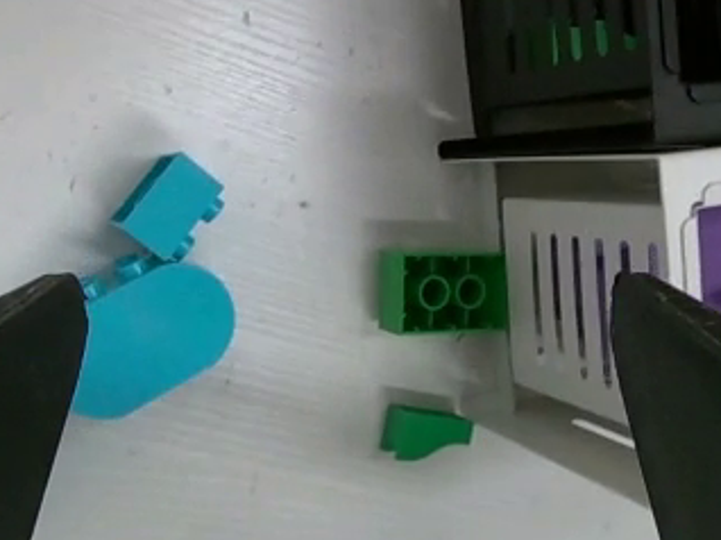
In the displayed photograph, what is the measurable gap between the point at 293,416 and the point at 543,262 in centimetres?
11.2

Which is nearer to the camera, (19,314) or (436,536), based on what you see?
(19,314)

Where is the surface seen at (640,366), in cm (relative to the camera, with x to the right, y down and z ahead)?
(4.3, 1.4, 13.5)

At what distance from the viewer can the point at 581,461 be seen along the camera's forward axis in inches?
12.36

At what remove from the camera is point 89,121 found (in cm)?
30.8

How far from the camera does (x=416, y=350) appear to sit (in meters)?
0.366

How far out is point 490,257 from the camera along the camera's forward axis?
35.3 centimetres

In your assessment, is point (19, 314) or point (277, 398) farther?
point (277, 398)

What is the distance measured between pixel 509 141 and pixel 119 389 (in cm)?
16.2

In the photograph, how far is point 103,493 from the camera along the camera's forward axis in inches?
12.67

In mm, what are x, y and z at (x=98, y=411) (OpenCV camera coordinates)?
(-83, 45, 288)

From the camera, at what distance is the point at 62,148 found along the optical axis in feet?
1.002

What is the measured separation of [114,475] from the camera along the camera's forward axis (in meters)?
0.323

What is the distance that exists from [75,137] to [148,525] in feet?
0.464

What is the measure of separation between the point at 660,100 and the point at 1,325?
7.46 inches

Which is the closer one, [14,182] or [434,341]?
[14,182]

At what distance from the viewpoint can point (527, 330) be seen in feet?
1.122
